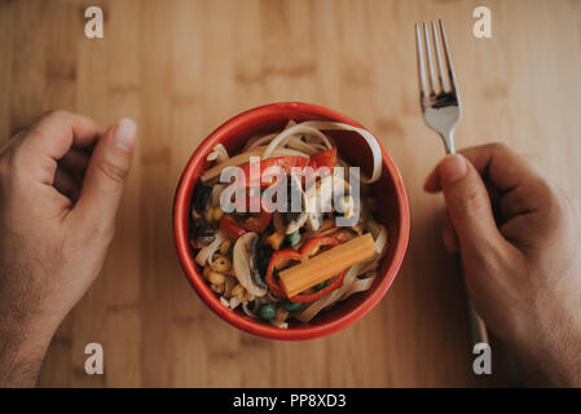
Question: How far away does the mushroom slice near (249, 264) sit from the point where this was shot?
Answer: Approximately 30.4 cm.

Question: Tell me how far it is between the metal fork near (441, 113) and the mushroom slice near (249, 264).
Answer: Estimated: 16.0 cm.

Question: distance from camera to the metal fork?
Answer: Depth: 36.1 cm.

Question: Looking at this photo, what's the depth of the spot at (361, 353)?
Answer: 36.4 cm.

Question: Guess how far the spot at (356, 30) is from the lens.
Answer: 39.1 cm from the camera.

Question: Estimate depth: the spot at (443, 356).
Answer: Looks like 36.6 cm.

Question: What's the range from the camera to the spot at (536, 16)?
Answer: About 39.8 cm from the camera.

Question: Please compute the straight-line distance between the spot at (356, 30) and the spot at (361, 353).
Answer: Straight line: 21.8 cm.

